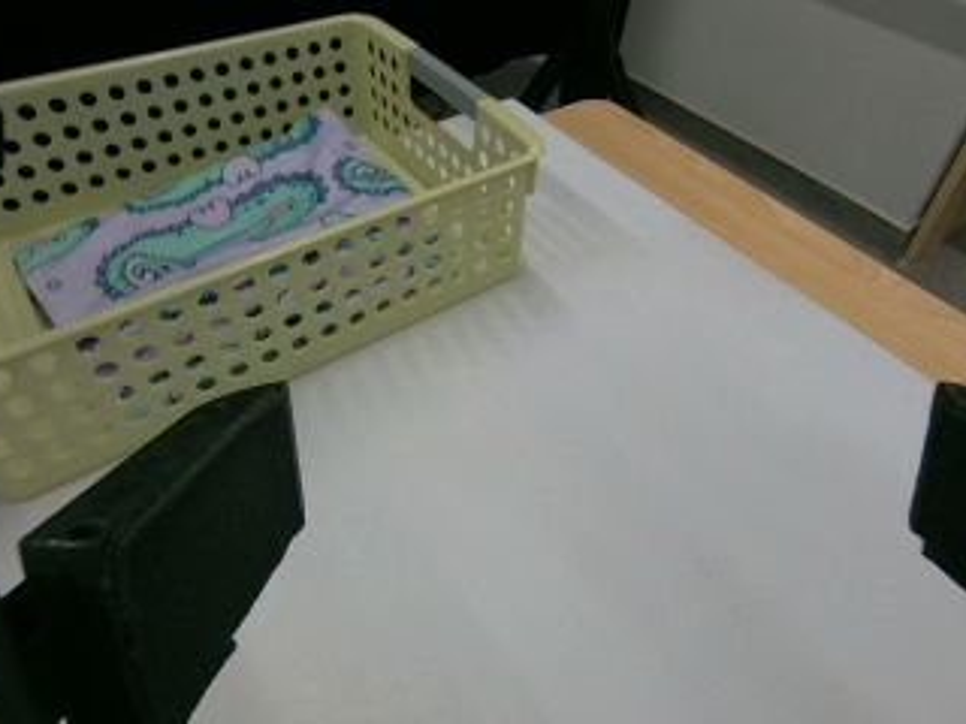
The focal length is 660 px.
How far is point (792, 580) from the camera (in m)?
0.265
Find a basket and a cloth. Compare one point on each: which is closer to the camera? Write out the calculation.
Basket: pixel (224, 324), depth ≈ 28.1 cm
Cloth: pixel (206, 218), depth ≈ 35.6 cm
Depths: 28.1 < 35.6
Closer to the camera: basket
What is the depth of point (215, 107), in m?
0.407
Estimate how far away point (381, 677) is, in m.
0.235
